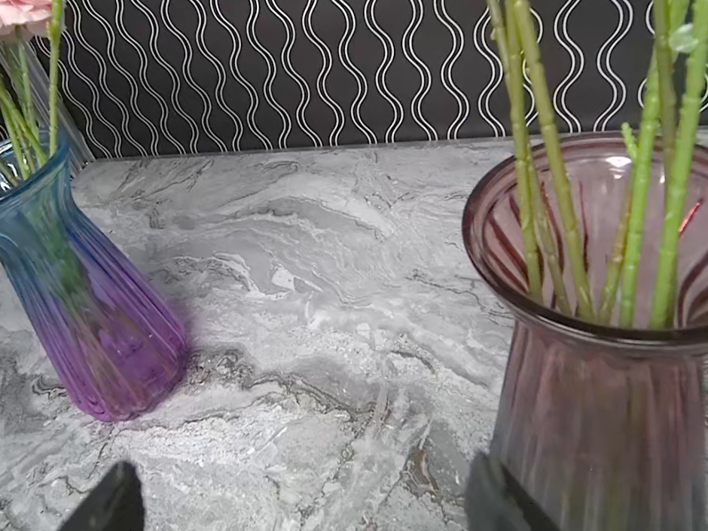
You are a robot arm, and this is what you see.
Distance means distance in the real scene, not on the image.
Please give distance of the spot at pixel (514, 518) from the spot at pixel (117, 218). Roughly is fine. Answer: 690 millimeters.
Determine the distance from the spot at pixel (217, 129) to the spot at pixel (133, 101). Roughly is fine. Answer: 148 millimeters.
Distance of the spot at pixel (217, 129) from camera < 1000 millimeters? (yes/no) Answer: Yes.
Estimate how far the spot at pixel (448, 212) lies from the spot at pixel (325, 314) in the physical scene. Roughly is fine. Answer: 165 millimeters.
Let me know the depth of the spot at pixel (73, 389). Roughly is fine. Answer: 410 millimeters.
